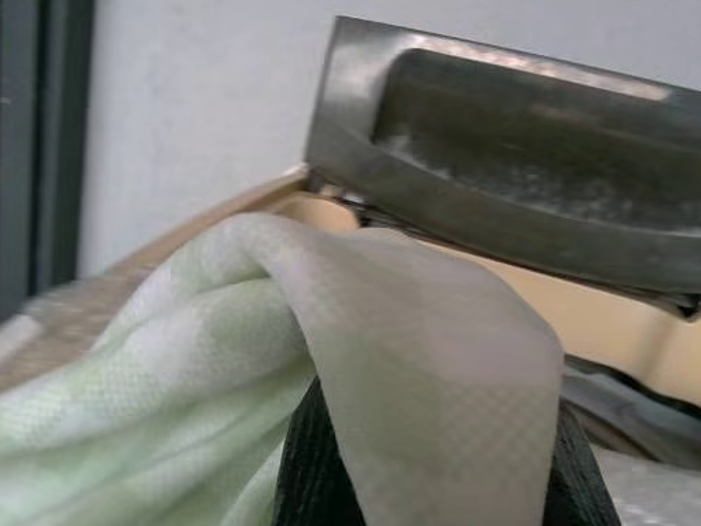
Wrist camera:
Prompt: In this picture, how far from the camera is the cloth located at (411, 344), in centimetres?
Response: I'd say 6.5 cm.

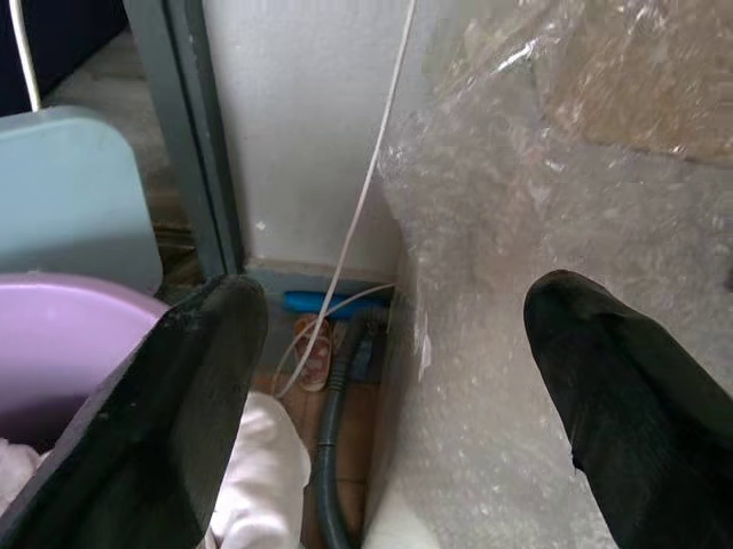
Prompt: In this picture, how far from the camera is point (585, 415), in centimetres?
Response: I'd say 7.8 cm.

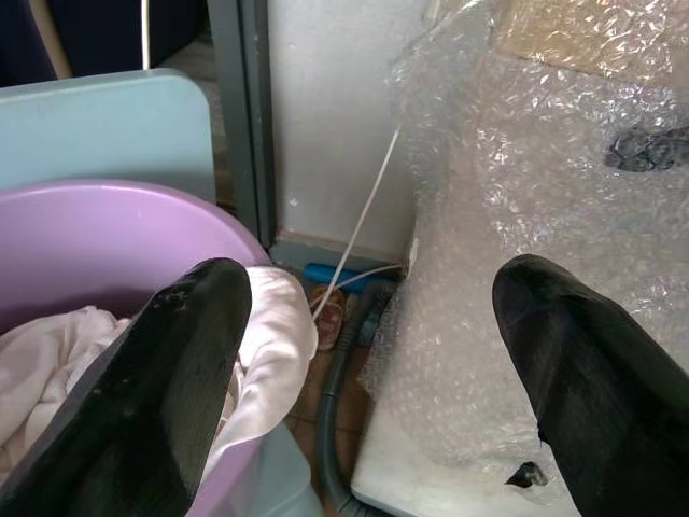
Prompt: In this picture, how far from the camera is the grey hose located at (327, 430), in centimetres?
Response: I'd say 82.1 cm.

